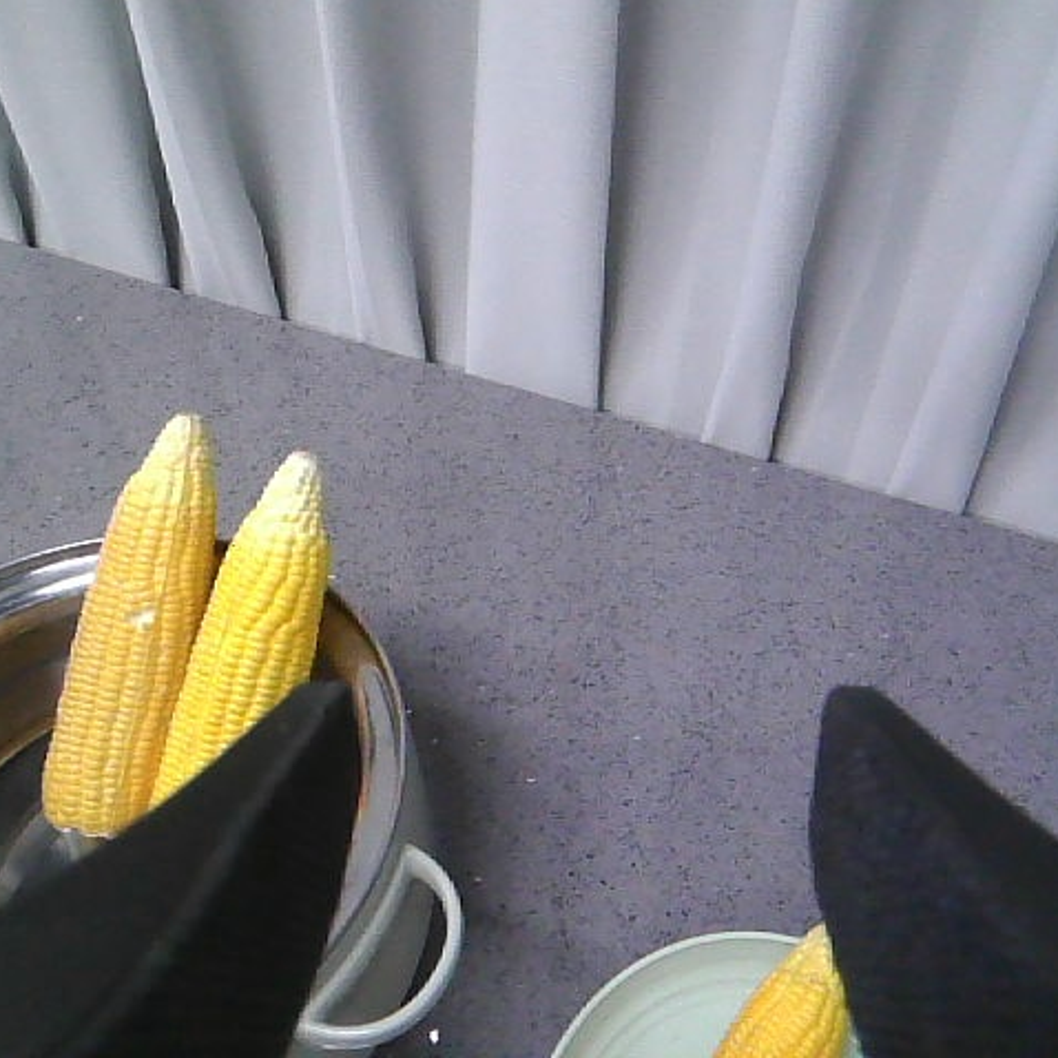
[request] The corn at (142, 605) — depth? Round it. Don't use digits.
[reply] Forty-four centimetres
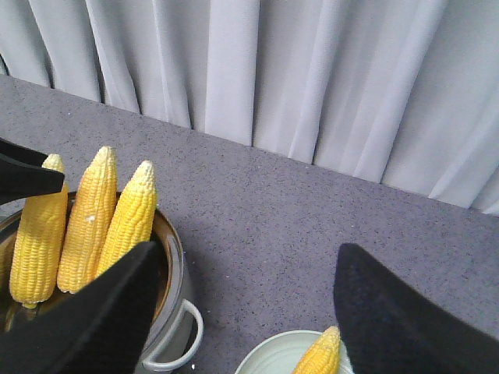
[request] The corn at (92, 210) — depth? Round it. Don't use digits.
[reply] Forty-four centimetres
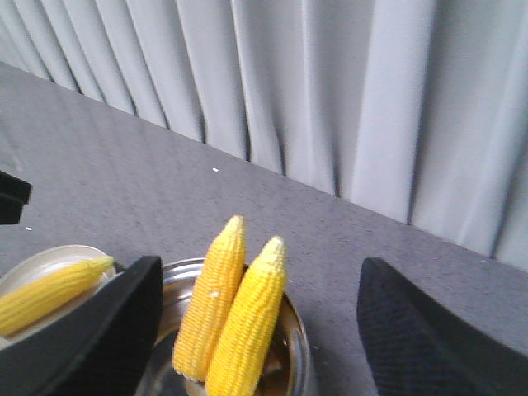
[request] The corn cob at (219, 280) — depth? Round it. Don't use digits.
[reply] Forty-two centimetres
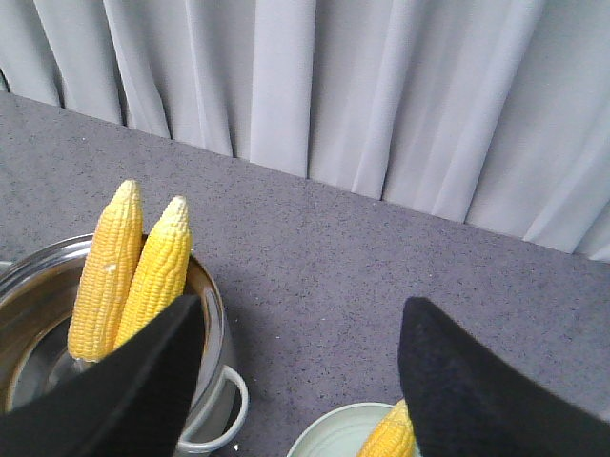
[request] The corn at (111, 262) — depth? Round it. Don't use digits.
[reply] Forty-four centimetres
